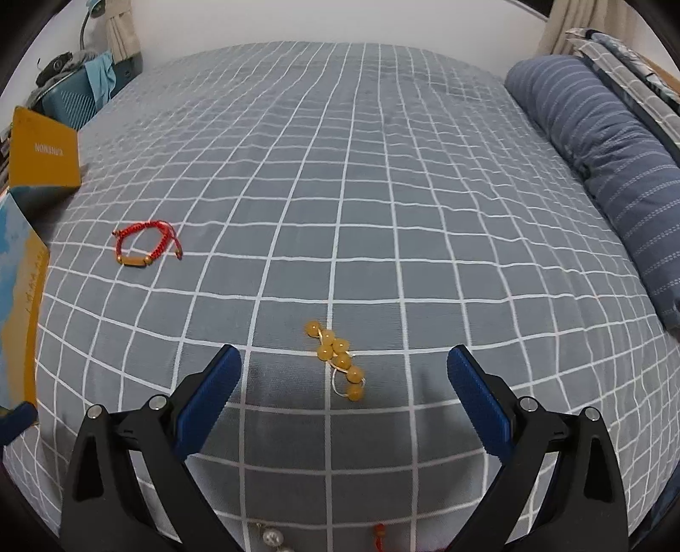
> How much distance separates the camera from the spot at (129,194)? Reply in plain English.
From where the picture was taken, the spot at (129,194) is about 23.4 centimetres away.
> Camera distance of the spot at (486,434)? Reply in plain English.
From the viewpoint of this photo, the spot at (486,434) is 6.8 centimetres away.
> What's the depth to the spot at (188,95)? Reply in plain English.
From the lens, the spot at (188,95) is about 46.2 centimetres away.
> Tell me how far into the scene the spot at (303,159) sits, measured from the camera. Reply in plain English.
From the viewpoint of this photo, the spot at (303,159) is 28.5 centimetres away.
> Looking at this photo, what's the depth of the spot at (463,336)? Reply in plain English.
Relative to the camera, the spot at (463,336) sits at a depth of 16.9 centimetres.
